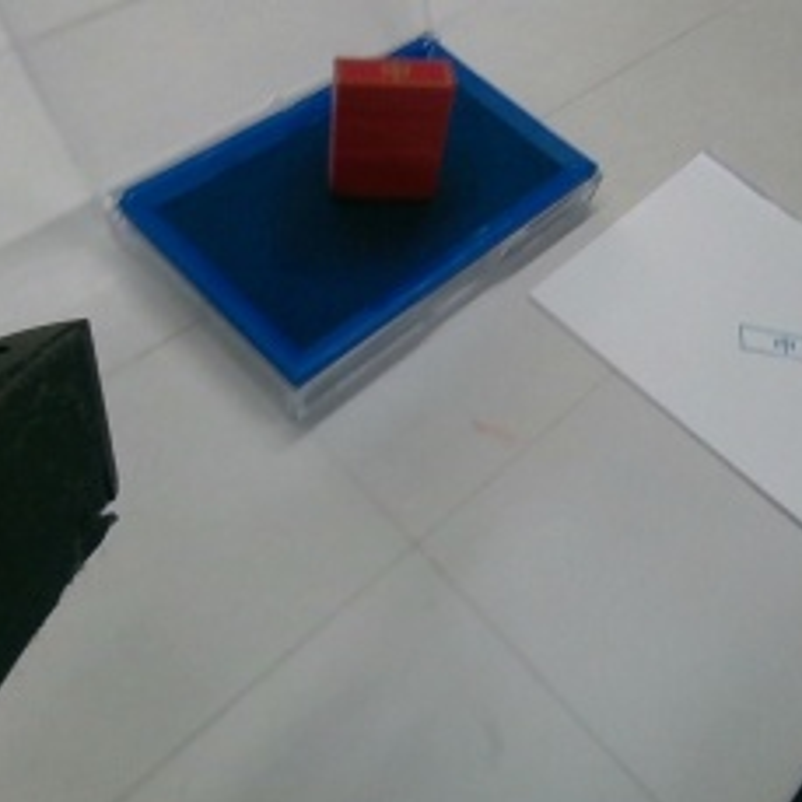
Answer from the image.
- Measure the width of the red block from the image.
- 32 mm.
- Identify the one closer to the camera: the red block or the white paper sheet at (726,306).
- The red block.
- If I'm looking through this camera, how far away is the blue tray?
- 222 mm.
